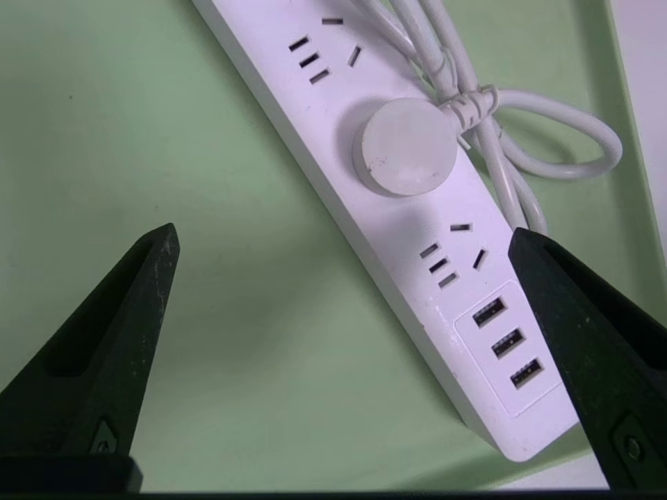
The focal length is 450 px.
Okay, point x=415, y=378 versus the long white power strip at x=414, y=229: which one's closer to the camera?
the long white power strip at x=414, y=229
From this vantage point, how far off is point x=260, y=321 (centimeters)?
~18.1cm
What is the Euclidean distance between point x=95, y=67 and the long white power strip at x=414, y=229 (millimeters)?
~135mm
